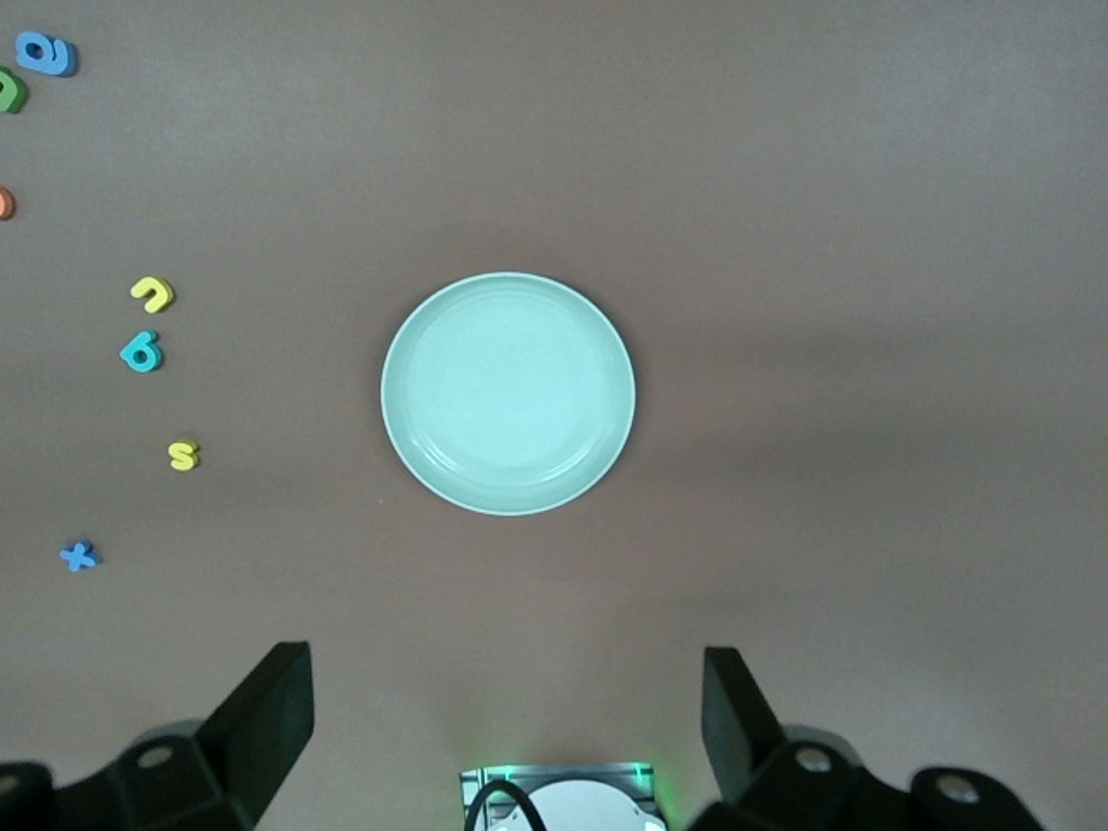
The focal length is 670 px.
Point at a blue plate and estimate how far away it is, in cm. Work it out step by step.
Position in the image: (506, 380)
Edge pixels: (419, 305), (594, 480)
Span in the image = sqrt((594 - 419)^2 + (480 - 305)^2) = 247 px
Real span: about 19.7 cm
Depth = focal length * real span / span in the image = 670 * 19.7 / 247 = 53.4 cm
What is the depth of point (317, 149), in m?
0.487
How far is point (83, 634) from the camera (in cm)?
61.6
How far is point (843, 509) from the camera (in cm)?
59.3
